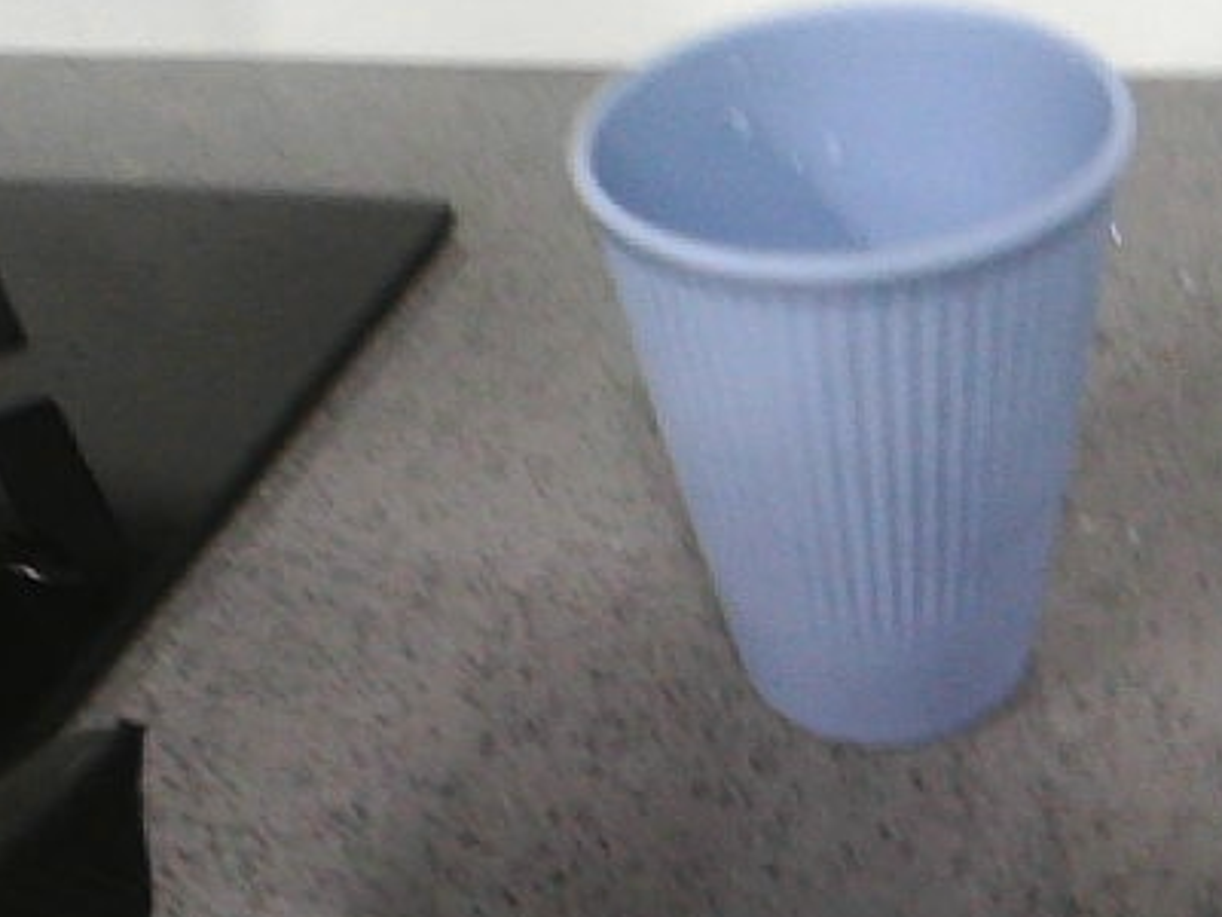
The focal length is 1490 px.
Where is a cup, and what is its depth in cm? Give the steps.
Location: (850, 203)
Endpoints: (807, 11), (1028, 652)
Apparent size = √((1028 − 807)² + (652 − 11)²) = 678 px
Actual size ≈ 11.4 cm
Depth = focal length × actual size / apparent size = 1490 × 11.4 / 678 = 25.1 cm
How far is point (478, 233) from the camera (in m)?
0.423
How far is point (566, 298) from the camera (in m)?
0.393
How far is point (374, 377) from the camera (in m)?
0.372
